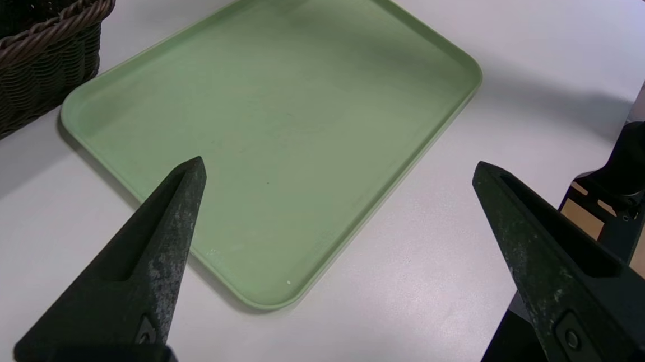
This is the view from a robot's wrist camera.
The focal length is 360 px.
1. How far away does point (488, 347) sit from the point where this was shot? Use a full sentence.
Along the camera's viewing axis, point (488, 347) is 0.302 m out.
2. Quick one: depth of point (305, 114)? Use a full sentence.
Looking through the camera, point (305, 114) is about 0.366 m away.
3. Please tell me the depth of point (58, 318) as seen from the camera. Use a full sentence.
From where the picture was taken, point (58, 318) is about 0.063 m away.
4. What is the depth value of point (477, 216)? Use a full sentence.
Measured from the camera, point (477, 216) is 0.349 m away.
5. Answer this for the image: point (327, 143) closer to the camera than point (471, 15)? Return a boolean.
true
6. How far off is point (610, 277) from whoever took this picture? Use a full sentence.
Measured from the camera, point (610, 277) is 0.079 m away.
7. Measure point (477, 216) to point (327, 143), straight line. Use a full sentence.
The segment joining point (477, 216) and point (327, 143) has a length of 0.160 m.
